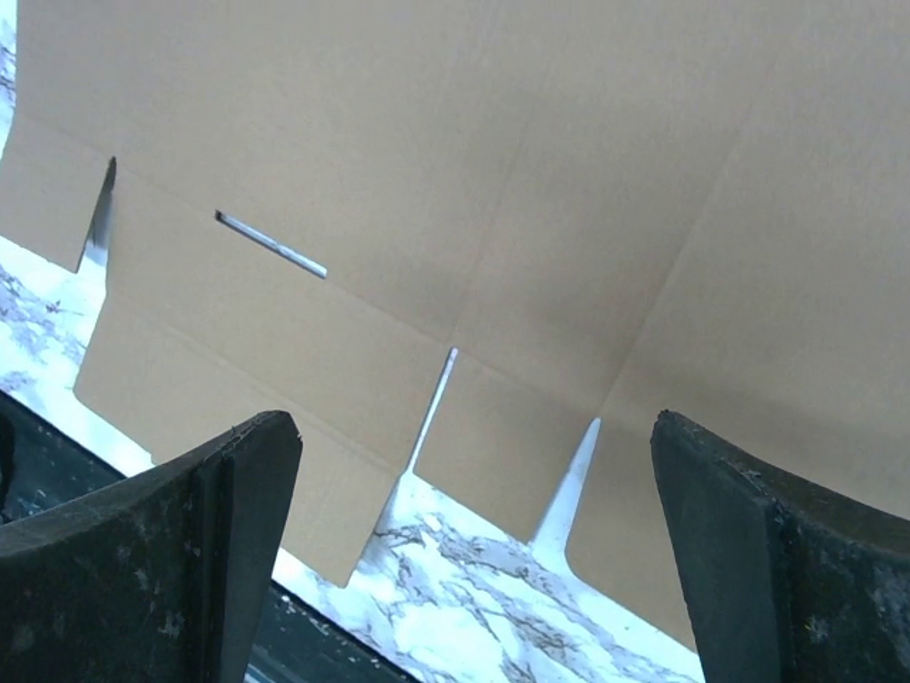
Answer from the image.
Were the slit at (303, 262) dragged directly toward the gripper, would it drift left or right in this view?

right

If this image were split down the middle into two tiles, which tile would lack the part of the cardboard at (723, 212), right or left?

left

